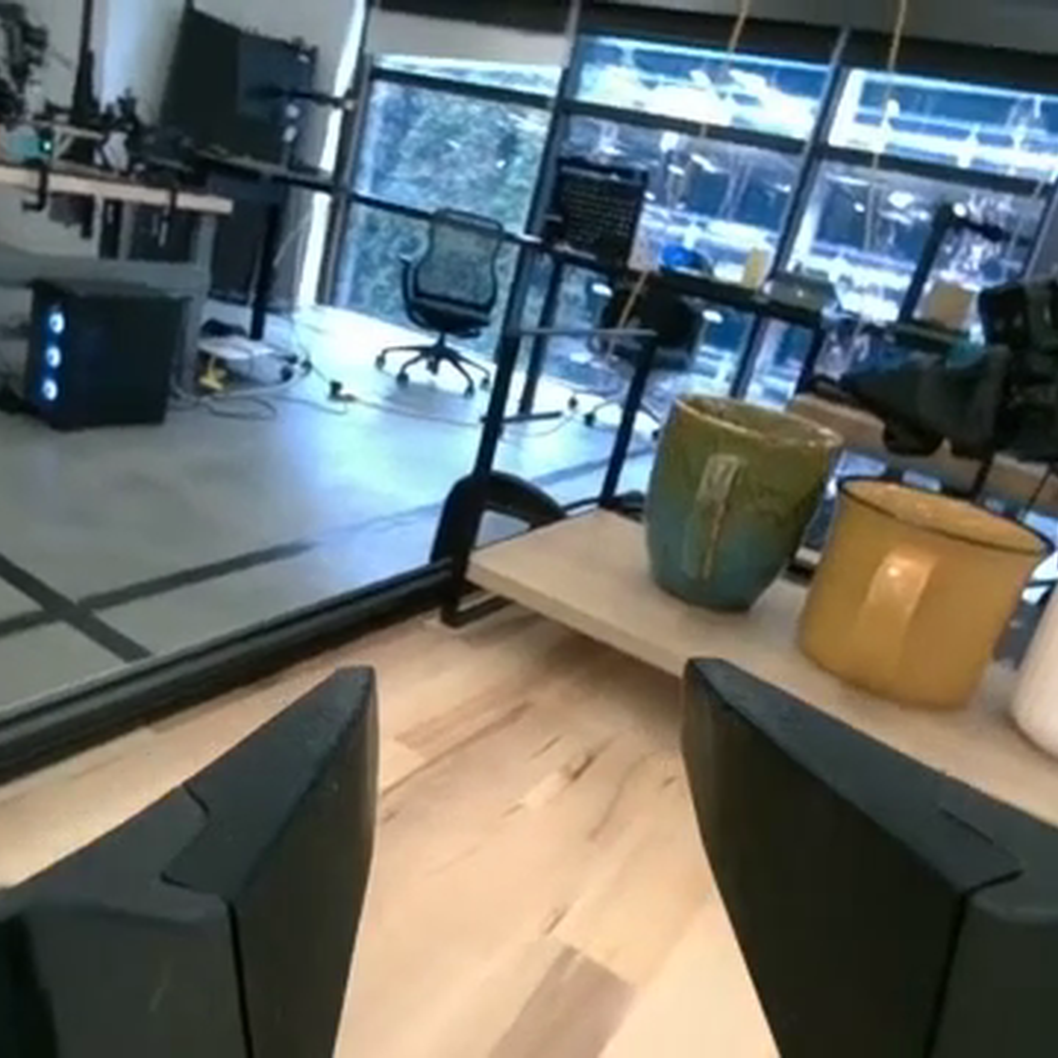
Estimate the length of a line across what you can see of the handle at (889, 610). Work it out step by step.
Actual span ~ 7.4 cm
Edges: (866, 681), (910, 547)
Span in pixels = sqrt((910 - 866)**2 + (681 - 547)**2) = 141 px
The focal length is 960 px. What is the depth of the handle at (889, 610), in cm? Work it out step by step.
Depth = focal length * actual span / span in pixels = 960 * 7.4 / 141 = 50.4 cm
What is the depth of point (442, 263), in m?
4.923
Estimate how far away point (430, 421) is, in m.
4.447
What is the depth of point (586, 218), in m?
3.711
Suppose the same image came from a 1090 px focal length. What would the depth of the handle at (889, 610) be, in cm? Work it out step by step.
Depth = focal length * actual span / span in pixels = 1090 * 7.4 / 141 = 57.2 cm
